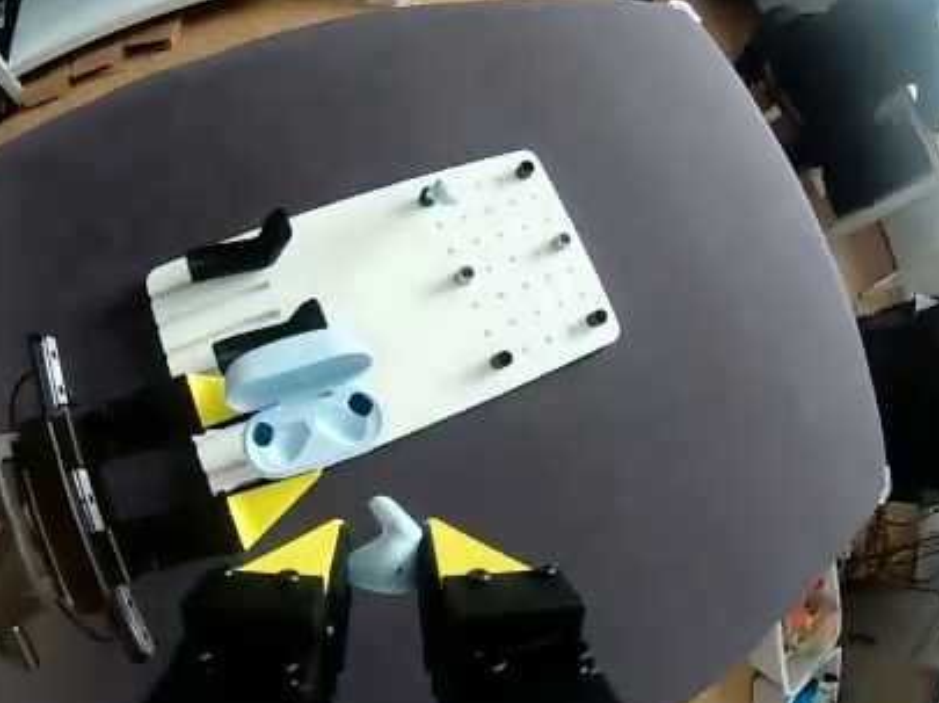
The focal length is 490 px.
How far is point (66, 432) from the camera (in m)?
0.150
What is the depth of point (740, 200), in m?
0.388
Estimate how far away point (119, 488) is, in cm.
27.6
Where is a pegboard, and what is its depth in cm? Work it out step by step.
Position in the image: (379, 256)
Endpoints: (341, 202), (424, 426)
Size in the image = √((424 − 341)² + (426 − 202)²) = 239 px
Real size ≈ 15.9 cm
Distance = focal length × real size / size in the image = 490 × 15.9 / 239 = 32.6 cm
